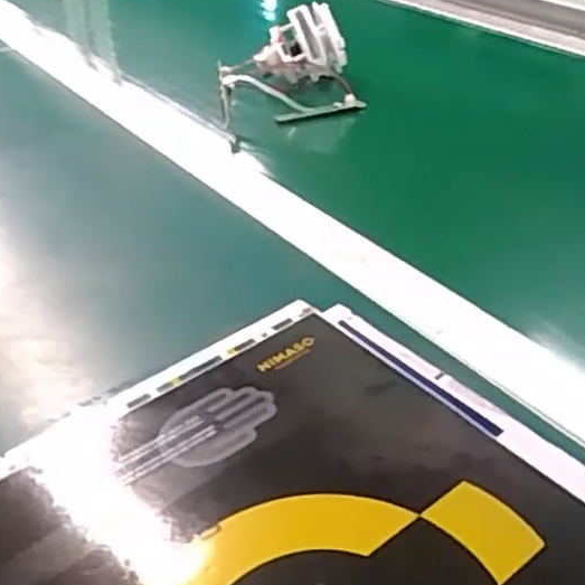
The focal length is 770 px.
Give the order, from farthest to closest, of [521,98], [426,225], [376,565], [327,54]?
[426,225], [521,98], [327,54], [376,565]

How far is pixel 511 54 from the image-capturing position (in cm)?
79.9

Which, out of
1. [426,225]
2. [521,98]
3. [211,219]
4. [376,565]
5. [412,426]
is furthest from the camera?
[426,225]

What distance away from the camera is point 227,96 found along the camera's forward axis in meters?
0.674

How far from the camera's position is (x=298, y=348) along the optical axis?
417 millimetres

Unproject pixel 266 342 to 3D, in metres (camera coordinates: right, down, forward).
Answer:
(-0.014, 0.028, 0.426)

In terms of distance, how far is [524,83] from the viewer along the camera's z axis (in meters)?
0.790

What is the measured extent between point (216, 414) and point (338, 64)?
0.451 m

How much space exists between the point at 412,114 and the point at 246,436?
2.066ft

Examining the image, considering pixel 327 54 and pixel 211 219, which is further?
pixel 327 54

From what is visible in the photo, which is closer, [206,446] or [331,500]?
[331,500]

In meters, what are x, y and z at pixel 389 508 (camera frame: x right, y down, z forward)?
(0.041, 0.091, 0.322)

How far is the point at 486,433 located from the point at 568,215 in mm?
546

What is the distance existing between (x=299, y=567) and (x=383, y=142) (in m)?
0.716

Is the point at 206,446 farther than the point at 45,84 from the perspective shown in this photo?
No

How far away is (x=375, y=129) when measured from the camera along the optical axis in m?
0.941

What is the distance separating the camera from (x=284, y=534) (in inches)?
12.47

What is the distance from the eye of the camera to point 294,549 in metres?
0.312

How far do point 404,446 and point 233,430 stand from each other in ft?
0.276

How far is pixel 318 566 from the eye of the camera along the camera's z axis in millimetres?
304

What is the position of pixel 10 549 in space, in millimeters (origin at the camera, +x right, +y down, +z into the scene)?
(-115, 106, 324)

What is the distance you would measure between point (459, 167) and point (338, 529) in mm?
667

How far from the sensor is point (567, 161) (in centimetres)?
78.9
